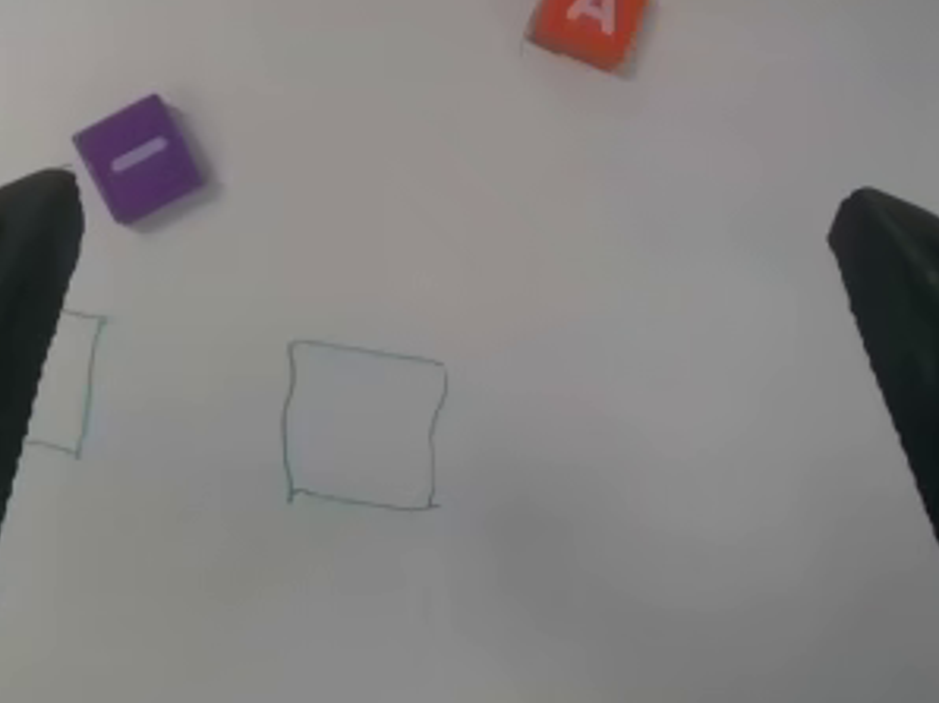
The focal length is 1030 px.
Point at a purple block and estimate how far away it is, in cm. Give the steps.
Pixel: (143, 168)
Edges: (117, 115), (162, 206)
Apparent size = sqrt((162 - 117)^2 + (206 - 115)^2) = 102 px
Real size: about 3.0 cm
Depth = focal length * real size / apparent size = 1030 * 3.0 / 102 = 30.3 cm
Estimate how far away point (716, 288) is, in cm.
33.3
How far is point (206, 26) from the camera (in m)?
0.330
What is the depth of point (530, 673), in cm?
32.2
